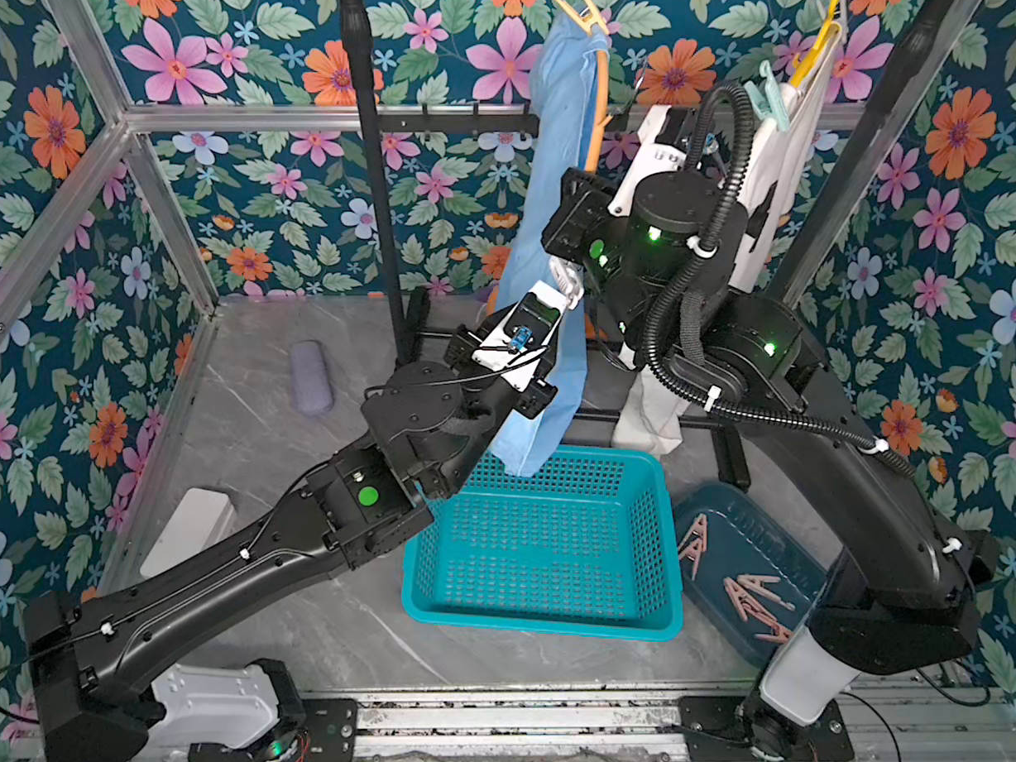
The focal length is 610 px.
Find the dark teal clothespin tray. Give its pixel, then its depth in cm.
(739, 558), 89.0 cm
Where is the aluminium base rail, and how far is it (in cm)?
(420, 758), 73.3 cm
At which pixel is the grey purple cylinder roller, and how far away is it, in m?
(306, 357), 1.106 m
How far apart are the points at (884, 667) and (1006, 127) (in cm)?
70.8
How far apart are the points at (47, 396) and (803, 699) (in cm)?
98.3
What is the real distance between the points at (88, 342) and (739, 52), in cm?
105.3
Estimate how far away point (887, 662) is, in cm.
44.6
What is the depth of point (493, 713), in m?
0.778
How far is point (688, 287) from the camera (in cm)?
39.1
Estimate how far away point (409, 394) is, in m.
0.428
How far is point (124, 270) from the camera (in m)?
0.991
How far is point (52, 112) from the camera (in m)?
0.818
